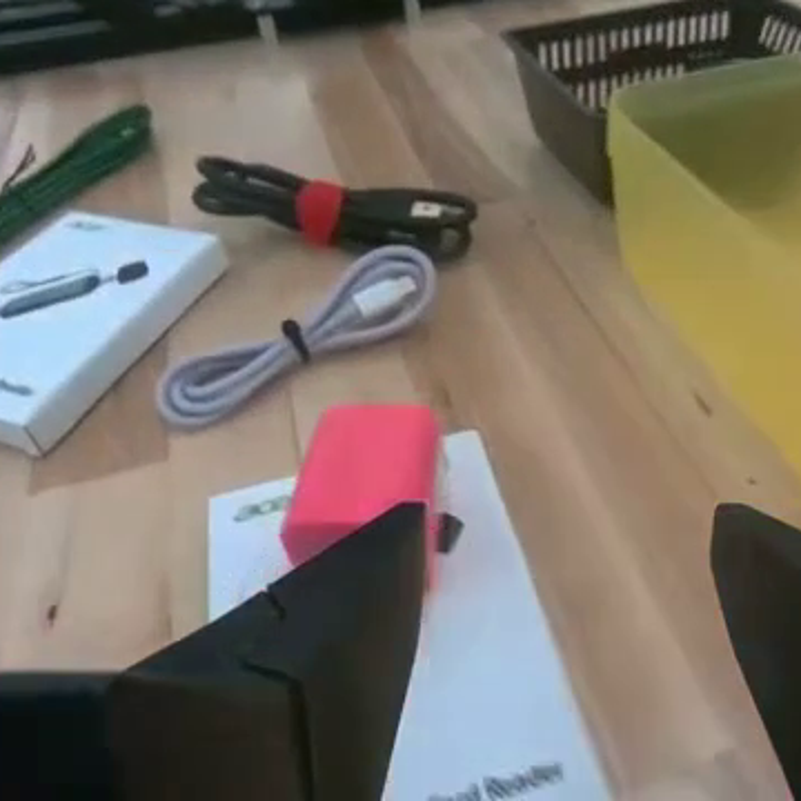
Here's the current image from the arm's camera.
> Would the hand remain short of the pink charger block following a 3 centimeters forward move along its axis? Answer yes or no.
yes
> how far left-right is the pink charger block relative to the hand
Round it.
left by 4 centimeters
